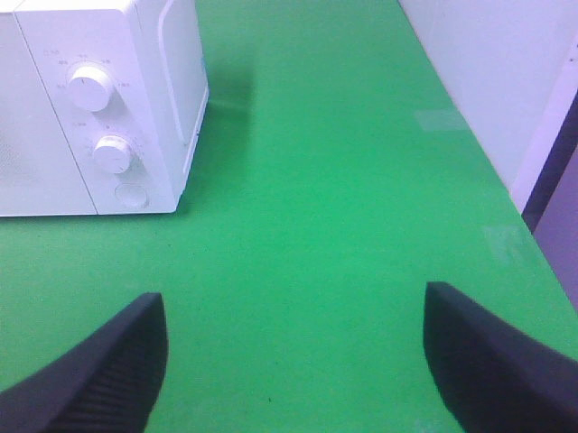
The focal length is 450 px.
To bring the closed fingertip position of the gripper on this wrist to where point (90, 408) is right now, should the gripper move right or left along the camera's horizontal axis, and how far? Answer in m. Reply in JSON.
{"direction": "left", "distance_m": 0.032}

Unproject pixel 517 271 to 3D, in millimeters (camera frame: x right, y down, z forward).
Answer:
(239, 76, 480)

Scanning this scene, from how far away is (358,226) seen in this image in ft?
1.743

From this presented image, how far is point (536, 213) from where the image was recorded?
47.31 inches

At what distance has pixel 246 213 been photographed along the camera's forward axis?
0.551 m

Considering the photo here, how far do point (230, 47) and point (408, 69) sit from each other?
1.126ft

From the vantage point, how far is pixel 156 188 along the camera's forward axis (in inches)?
19.91

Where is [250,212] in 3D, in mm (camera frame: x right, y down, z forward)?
(-48, 15, 551)

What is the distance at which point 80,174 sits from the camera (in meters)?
0.493

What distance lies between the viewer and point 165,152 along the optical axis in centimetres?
48.8

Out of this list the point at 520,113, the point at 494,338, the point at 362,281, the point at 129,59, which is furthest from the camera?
the point at 520,113

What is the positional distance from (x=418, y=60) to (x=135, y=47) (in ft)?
1.918

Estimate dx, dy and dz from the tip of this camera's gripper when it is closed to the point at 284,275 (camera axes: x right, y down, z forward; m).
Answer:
(-0.006, 0.049, 0.360)

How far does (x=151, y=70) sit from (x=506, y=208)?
432 mm

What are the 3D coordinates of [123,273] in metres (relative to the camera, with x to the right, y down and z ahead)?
(-0.179, 0.079, 0.487)

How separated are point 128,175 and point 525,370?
472 mm

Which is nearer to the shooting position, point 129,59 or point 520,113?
point 129,59

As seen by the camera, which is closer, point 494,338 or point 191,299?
point 494,338

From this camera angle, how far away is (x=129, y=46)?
0.399 metres

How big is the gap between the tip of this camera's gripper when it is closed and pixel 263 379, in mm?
307

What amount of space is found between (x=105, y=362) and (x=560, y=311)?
475 millimetres

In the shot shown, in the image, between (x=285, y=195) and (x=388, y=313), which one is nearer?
(x=388, y=313)

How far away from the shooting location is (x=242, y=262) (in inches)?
19.44

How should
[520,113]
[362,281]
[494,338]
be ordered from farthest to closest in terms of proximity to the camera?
[520,113] → [362,281] → [494,338]

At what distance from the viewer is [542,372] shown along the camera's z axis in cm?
7.4

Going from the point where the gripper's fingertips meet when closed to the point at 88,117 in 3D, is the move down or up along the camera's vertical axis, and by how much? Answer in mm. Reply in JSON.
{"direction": "up", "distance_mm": 112}

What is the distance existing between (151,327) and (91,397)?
0.027 metres
